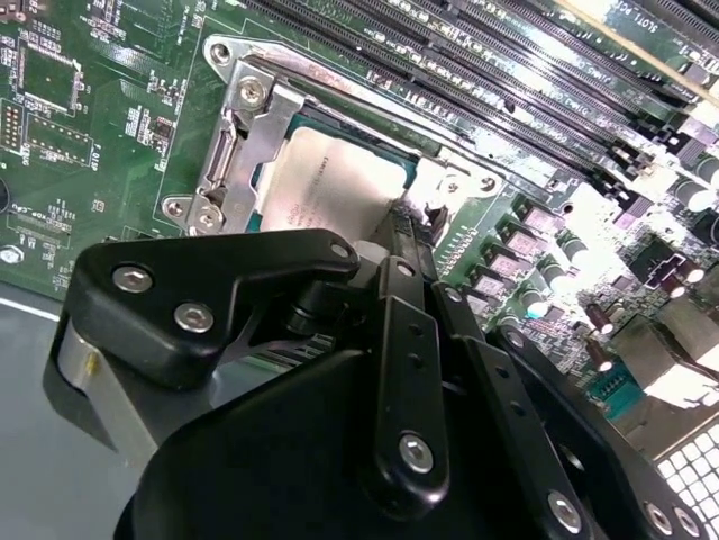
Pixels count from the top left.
does the surface at (346,482) sit closer to the lens than the surface at (558,197) does
=> Yep
Depth-wise, the surface at (217,38) or the surface at (380,331): which comes first?
=> The surface at (380,331)
Depth estimate for the surface at (38,70), please. In cm, please. Roughly is fine. Don't use digits.
=> Thirteen centimetres
Estimate the distance that separates the surface at (558,197) and the surface at (18,267). In cm, please. Roughly is fine. Don't use digits.
=> Twenty centimetres
Which lies at a shorter distance from the camera: the surface at (83,125) or the surface at (18,267)?
=> The surface at (83,125)
Estimate the real-world distance between the surface at (83,125) and the surface at (217,38). In cm, please. Roughly is fine. Don't use digits.
=> Five centimetres
Kindly provide the distance between the surface at (346,482) and the surface at (380,331). In cm, please. Roughly is fine. Don't use digits.
=> Three centimetres
